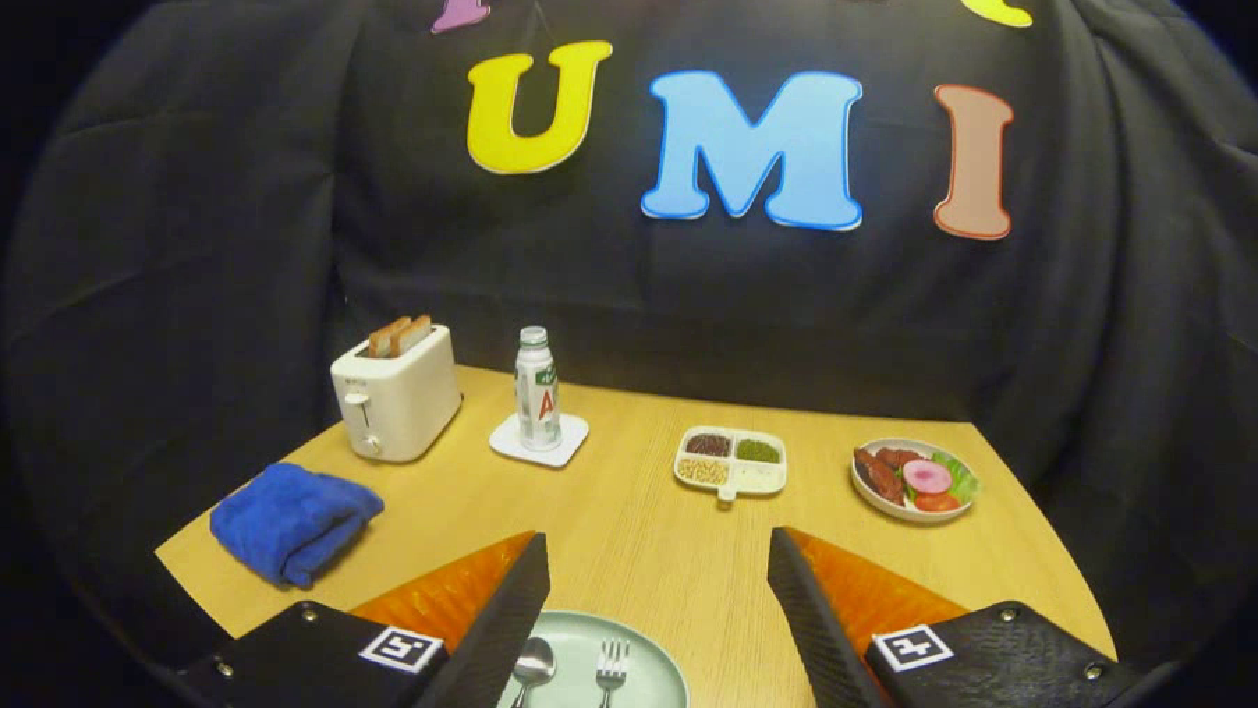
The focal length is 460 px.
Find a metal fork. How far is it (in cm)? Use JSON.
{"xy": [610, 669], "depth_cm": 29.5}
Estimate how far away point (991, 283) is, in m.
0.640
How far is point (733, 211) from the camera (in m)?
0.690
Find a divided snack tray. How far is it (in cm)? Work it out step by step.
Pixel: (709, 467)
Edges: (675, 458), (785, 473)
Apparent size = √((785 − 675)² + (473 − 458)²) = 111 px
Physical size ≈ 16.0 cm
Depth = focal length × physical size ÷ apparent size = 460 × 16.0 ÷ 111 = 66.3 cm
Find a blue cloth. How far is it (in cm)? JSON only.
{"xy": [296, 516], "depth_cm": 32.9}
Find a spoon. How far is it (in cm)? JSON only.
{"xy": [537, 665], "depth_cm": 28.5}
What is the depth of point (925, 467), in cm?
59.0
